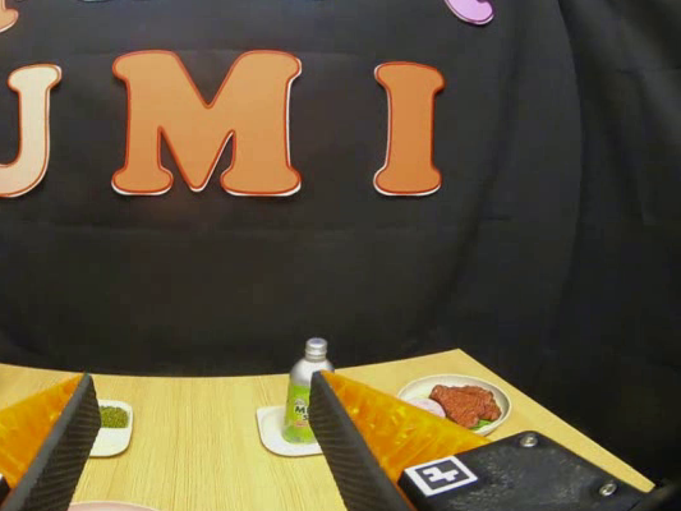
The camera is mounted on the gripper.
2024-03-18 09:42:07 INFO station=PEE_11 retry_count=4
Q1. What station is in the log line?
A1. PEE_11

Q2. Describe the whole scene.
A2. A light wooden table stands in front of a black cloth backdrop decorated with large cut-out letters. On it are a silver-capped bottle with a green label and several dishes, one holding reddish-brown food and another holding small green pieces. Two gripper fingers with orange inner surfaces reach in from the lower part of the view.

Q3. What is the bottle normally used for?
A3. It is normally used for holding a drink.

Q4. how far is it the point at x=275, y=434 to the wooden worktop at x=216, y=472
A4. The distance of the point at x=275, y=434 from the wooden worktop at x=216, y=472 is about 0.114 m.

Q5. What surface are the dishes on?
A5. They are on a light wooden table.

